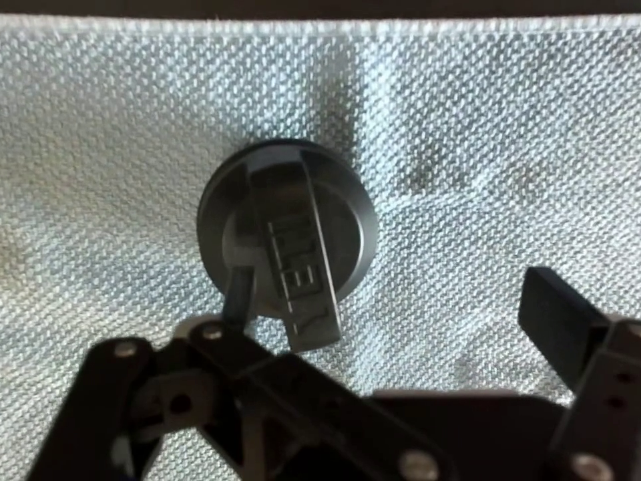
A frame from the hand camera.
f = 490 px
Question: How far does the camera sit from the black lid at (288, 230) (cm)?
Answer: about 16.2 centimetres

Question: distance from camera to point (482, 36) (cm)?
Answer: about 23.5 centimetres

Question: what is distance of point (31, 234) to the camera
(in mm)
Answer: about 227 millimetres

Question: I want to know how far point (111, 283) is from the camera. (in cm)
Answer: about 23.9 centimetres

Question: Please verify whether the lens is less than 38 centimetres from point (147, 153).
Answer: yes

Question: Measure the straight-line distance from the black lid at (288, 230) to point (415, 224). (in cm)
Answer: about 11.4 centimetres

